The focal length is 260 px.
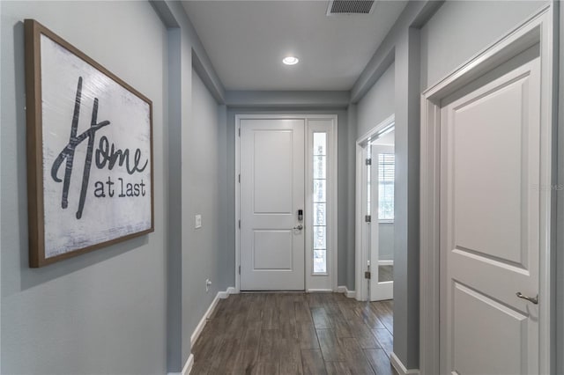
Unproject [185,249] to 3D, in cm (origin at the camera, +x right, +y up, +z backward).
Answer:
(-71, -46, -189)

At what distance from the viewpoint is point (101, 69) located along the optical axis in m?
1.07

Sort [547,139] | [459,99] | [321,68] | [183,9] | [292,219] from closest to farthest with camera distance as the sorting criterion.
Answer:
[547,139] < [459,99] < [183,9] < [321,68] < [292,219]

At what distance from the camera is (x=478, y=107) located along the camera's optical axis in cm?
138

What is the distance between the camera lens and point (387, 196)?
159 inches

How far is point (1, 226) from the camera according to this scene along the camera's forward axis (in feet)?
2.35

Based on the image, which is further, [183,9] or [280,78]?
[280,78]

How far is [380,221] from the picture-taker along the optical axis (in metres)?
4.28

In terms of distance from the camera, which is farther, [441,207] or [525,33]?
[441,207]

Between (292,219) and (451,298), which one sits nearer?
(451,298)

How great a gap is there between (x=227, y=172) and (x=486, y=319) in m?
2.96

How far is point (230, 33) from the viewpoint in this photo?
6.96 feet

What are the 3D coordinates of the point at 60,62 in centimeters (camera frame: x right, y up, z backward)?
(-75, 42, -87)

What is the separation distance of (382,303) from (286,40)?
124 inches

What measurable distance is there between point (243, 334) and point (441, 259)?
6.13 feet

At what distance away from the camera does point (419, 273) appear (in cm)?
177

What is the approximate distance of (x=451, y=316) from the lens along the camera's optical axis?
1.60 m

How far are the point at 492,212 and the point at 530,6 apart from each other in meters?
0.89

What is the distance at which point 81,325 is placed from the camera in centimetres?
100

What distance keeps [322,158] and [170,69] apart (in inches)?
89.5

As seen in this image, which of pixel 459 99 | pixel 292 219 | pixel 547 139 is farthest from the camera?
pixel 292 219

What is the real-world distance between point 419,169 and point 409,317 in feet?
3.41

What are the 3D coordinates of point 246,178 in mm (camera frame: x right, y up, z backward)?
(-491, 127, -3516)
